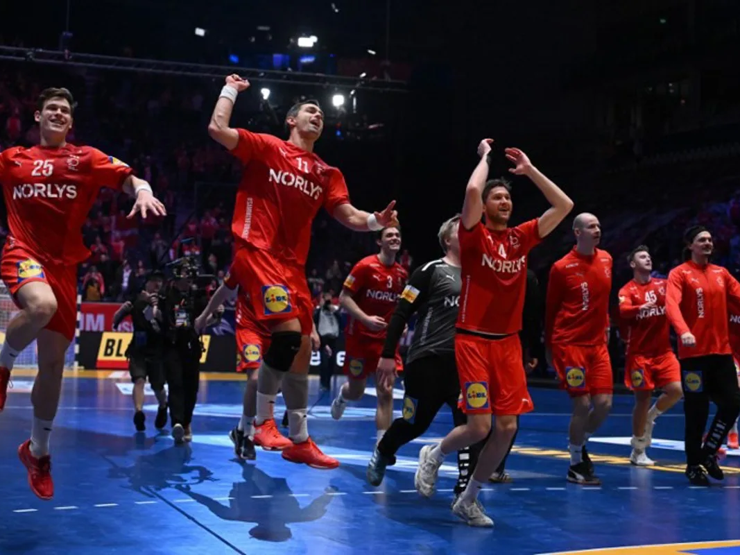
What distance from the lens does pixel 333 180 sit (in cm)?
744

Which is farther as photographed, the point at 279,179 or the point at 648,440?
the point at 648,440

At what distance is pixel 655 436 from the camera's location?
13237 mm

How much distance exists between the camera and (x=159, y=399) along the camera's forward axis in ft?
38.9

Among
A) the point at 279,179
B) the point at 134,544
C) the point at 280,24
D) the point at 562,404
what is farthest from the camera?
the point at 280,24

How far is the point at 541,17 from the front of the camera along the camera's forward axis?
33.5m

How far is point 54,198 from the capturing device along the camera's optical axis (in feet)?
21.0

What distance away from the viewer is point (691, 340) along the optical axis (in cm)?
853

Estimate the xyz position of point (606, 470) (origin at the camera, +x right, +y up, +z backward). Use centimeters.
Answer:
(232, -189, -959)

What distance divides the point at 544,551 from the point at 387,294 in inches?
186

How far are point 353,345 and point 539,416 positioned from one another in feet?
19.8

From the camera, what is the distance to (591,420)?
9032 millimetres

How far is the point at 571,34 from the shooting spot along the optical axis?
3435 centimetres

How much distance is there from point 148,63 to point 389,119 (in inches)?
350

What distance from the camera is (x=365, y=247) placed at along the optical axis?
29.9 m

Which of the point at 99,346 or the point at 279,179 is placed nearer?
the point at 279,179

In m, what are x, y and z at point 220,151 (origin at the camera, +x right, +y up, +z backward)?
(-4.75, 4.01, -31.27)

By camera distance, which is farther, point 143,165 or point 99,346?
point 143,165

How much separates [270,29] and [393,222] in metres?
28.0

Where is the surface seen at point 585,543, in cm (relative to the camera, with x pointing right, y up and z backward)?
(133, -164, -603)

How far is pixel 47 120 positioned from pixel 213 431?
20.0ft

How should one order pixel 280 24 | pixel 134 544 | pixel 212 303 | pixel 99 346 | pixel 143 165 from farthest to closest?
pixel 280 24 → pixel 143 165 → pixel 99 346 → pixel 212 303 → pixel 134 544

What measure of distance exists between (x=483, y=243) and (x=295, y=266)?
1.44m
